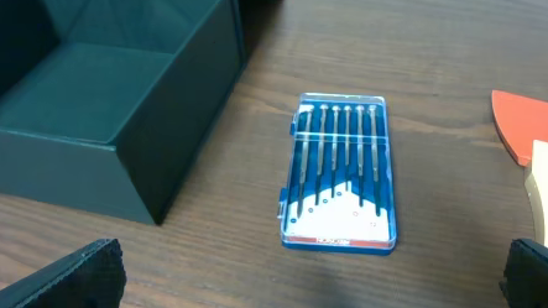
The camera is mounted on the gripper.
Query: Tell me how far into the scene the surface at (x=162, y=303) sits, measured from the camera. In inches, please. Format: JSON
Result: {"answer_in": 9.4}
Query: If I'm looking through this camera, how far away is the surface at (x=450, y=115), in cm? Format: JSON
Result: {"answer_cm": 32.1}
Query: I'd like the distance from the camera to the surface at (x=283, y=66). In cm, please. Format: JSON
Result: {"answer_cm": 37.7}
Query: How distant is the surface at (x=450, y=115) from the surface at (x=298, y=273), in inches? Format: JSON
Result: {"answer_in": 7.3}
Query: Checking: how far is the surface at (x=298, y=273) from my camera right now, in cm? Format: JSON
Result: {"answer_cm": 24.3}
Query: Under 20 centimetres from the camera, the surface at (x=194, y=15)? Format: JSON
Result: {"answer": false}
